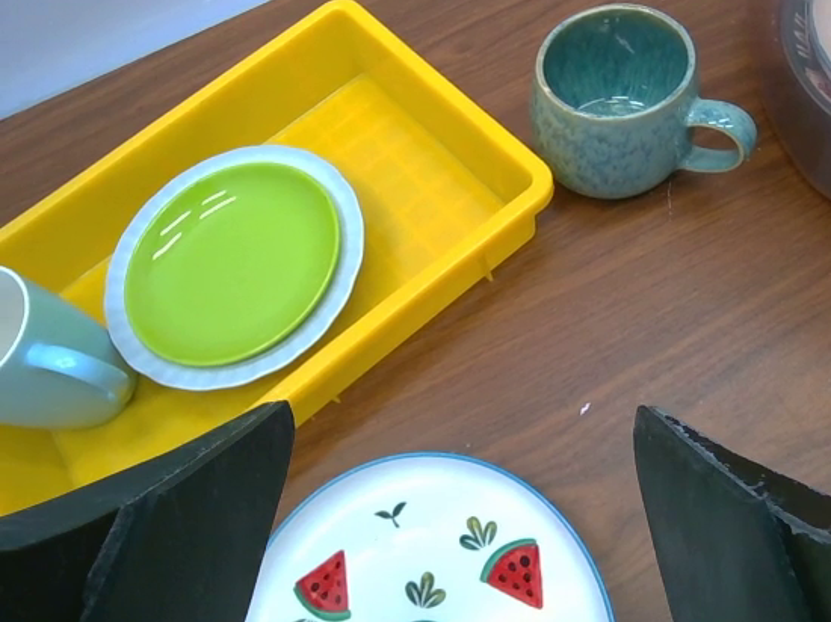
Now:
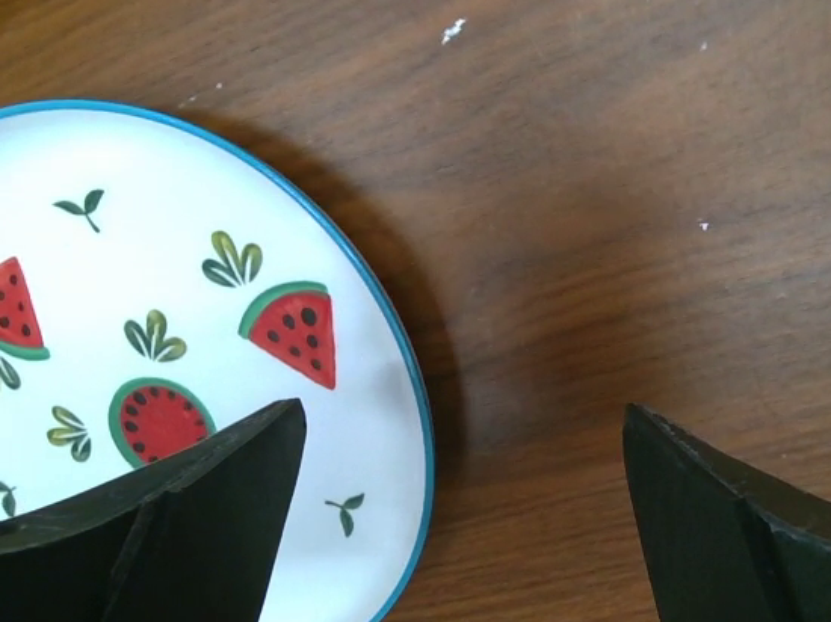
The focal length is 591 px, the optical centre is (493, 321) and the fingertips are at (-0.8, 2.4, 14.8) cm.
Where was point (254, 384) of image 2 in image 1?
[489, 614]
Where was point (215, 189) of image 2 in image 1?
[473, 492]
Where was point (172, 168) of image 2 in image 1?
[450, 484]
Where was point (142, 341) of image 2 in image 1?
[416, 595]
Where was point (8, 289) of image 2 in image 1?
[333, 571]
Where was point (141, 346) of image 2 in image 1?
[415, 599]
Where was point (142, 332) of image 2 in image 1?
[417, 589]
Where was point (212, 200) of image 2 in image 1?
[470, 499]
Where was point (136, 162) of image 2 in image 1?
[429, 483]
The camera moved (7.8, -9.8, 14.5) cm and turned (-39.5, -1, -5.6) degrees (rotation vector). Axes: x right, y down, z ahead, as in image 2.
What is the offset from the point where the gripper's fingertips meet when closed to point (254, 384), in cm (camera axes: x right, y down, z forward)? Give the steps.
In image 1: (489, 614)
Lens distortion: small
Without the rotation = (489, 614) rotated by (39.5, 1, 5.6) degrees = (493, 183)
Disparity in x = 493 - 254 = 239 px
Pixels from centre = 493 - 493 = 0 px
Depth = (focal length * move right - pixels from centre * move ahead) / disparity = (591 * 7.8 - 0 * 14.5) / 239 = (4609.8 - 0) / 239 = 4609.8 / 239 = 19.3 cm
Right of the camera = (x - centre x) * depth / focal length = (254 - 493) * 19.3 / 591 = -7.8 cm
Down from the camera = (y - centre y) * depth / focal length = (384 - 321) * 19.3 / 591 = 2.1 cm
From the fingertips = (right, down, depth) - fingertips = (-7.8, 2.1, 19.3) - (-0.8, 2.4, 14.8) = (-7.0, -0.3, 4.5) cm
Between the fingers? no
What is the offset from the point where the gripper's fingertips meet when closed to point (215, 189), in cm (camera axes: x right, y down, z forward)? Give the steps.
In image 1: (473, 492)
Lens distortion: small
Without the rotation = (473, 492) rotated by (39.5, 1, 5.6) degrees = (487, 64)
Disparity in x = 487 - 215 = 272 px
Pixels from centre = 487 - 493 = -6 px
Depth = (focal length * move right - pixels from centre * move ahead) / disparity = (591 * 7.8 - (-6) * 14.5) / 272 = (4609.8 - (-87)) / 272 = 4696.8 / 272 = 17.3 cm
Right of the camera = (x - centre x) * depth / focal length = (215 - 493) * 17.3 / 591 = -8.1 cm
Down from the camera = (y - centre y) * depth / focal length = (189 - 321) * 17.3 / 591 = -3.9 cm
From the fingertips = (right, down, depth) - fingertips = (-8.1, -3.9, 17.3) - (-0.8, 2.4, 14.8) = (-7.3, -6.3, 2.5) cm
Between the fingers? no
